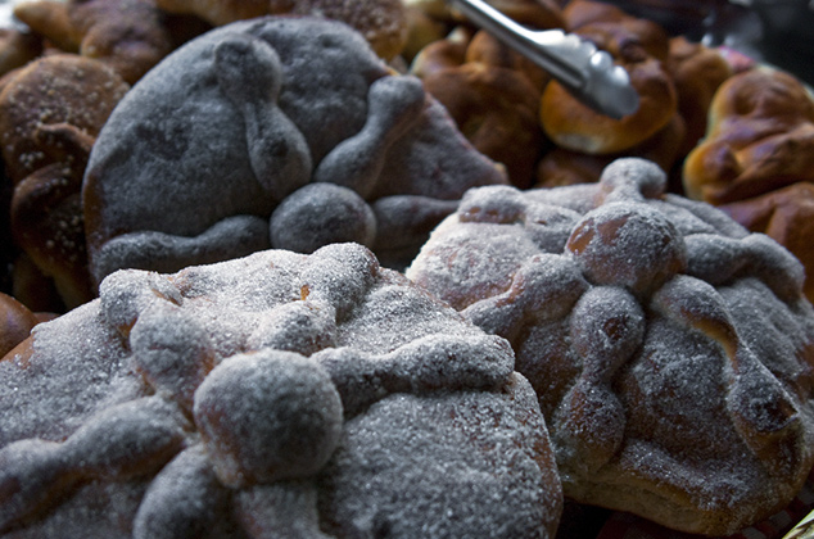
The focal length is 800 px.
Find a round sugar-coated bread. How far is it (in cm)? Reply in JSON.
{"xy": [271, 150], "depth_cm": 32.3}
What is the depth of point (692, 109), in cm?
47.8
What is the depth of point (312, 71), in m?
0.346
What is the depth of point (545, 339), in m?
0.283
